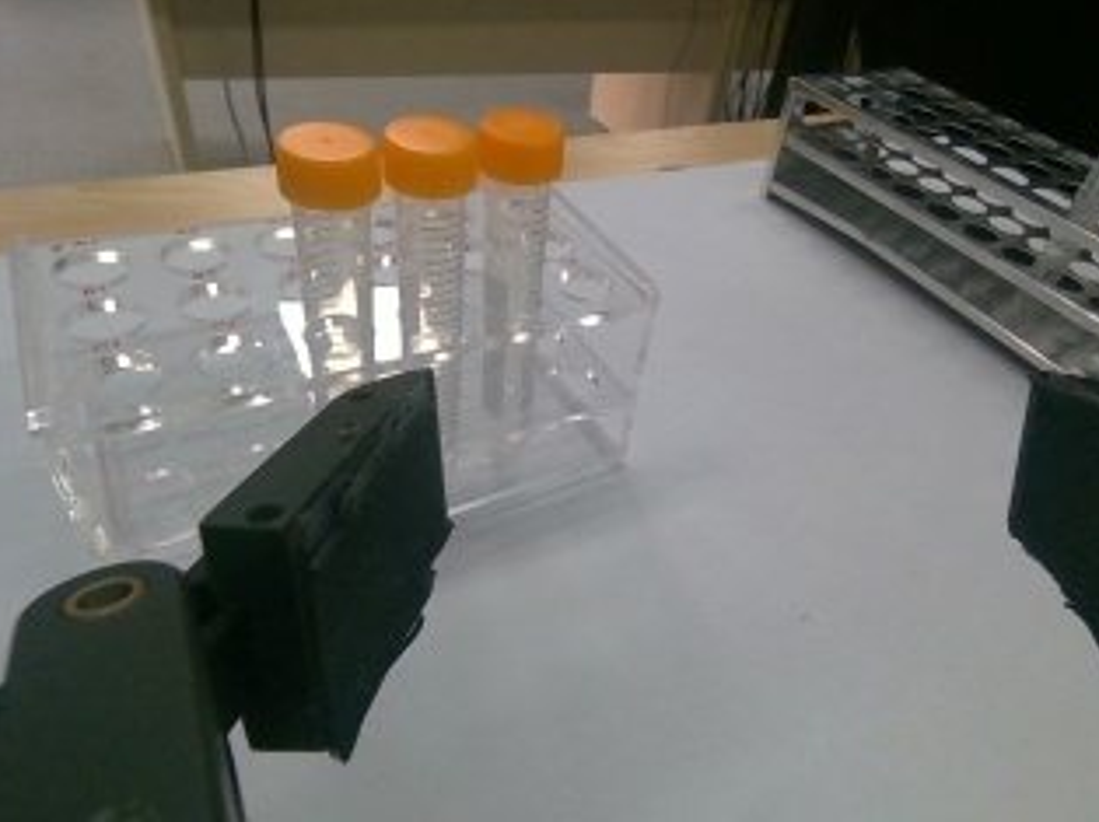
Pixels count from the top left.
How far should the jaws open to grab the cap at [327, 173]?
2.0 centimetres
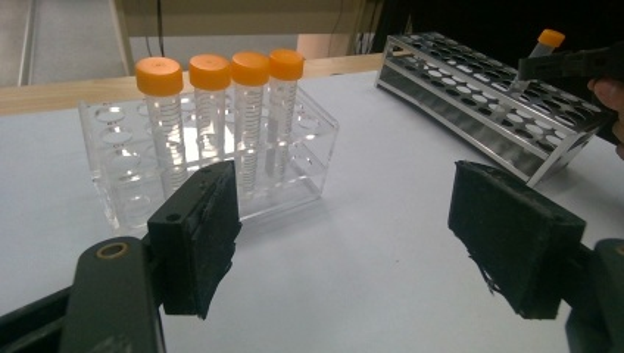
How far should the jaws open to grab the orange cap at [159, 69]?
2.0 centimetres
